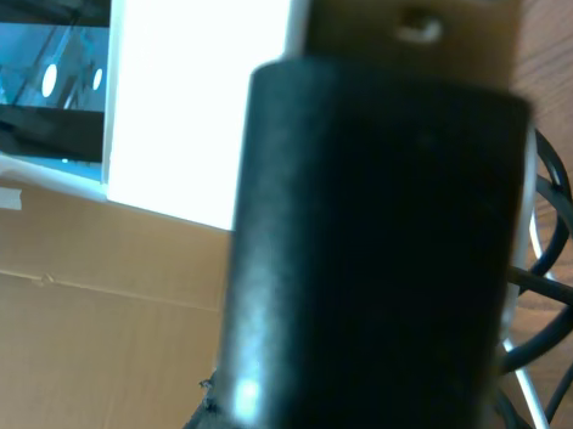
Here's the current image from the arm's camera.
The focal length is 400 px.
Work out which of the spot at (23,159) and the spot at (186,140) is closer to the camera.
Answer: the spot at (186,140)
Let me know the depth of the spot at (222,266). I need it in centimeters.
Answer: 102.9 cm
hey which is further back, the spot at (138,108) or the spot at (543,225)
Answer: the spot at (138,108)
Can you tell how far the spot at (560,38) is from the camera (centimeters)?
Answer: 31.7 cm
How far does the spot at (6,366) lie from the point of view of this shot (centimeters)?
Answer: 76.3 cm
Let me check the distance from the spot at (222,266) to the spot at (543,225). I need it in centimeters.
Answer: 83.0 cm
